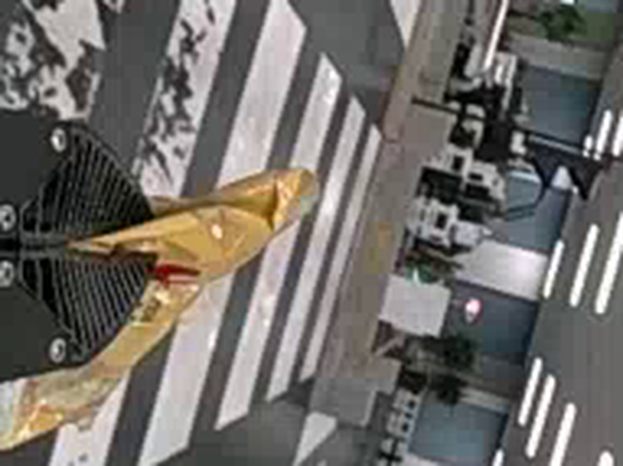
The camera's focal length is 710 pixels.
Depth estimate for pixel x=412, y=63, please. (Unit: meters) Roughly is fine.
6.36 m

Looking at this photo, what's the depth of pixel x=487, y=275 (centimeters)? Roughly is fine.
1409 cm

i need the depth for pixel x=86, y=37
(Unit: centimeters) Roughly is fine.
200 cm

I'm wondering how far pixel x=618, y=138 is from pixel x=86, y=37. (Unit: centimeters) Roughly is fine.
962 cm

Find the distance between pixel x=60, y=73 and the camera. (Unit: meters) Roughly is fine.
1.93 m

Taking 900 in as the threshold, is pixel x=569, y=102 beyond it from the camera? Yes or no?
no

